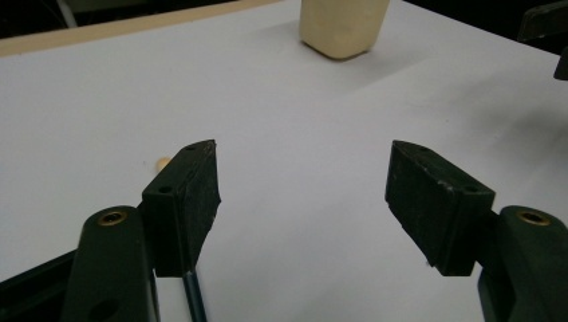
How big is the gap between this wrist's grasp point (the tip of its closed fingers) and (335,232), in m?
0.086

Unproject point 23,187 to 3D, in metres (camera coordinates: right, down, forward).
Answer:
(-0.170, 0.017, 0.188)

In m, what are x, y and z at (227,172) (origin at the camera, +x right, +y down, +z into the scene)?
(-0.042, 0.008, 0.214)

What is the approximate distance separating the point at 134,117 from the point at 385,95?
0.803 feet

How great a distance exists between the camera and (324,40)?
1.125 feet

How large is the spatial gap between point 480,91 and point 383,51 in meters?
0.125

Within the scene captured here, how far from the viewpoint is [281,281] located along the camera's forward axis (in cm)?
16.2

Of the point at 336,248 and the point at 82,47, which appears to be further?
the point at 82,47

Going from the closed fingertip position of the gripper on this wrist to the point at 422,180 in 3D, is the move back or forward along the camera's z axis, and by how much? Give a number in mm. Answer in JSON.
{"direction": "back", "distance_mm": 30}

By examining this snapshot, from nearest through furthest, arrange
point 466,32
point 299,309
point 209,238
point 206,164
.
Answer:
1. point 206,164
2. point 299,309
3. point 209,238
4. point 466,32

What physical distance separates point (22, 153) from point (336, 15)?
309mm

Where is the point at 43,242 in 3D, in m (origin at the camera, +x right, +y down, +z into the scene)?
(-0.137, 0.046, 0.164)

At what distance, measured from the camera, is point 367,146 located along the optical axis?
0.816ft

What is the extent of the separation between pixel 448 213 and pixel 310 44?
33.3 cm

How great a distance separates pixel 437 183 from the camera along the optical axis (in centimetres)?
7.8

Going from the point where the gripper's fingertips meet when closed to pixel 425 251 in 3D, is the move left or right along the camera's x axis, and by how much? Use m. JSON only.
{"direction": "right", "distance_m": 0.031}

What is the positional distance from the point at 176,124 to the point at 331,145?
0.435 ft

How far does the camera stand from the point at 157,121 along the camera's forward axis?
0.246m

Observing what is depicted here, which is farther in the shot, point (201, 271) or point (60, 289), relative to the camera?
point (201, 271)

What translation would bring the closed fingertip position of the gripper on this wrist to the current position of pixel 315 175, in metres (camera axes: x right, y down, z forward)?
(0.014, 0.003, 0.107)

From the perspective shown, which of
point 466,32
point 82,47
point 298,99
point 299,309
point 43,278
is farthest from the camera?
point 466,32

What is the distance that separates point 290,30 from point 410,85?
0.599 ft

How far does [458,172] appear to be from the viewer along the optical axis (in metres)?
0.081

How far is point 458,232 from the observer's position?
0.240ft

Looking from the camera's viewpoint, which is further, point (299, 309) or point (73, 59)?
point (73, 59)

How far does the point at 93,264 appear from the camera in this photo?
0.188ft

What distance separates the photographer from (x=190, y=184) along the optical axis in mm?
77
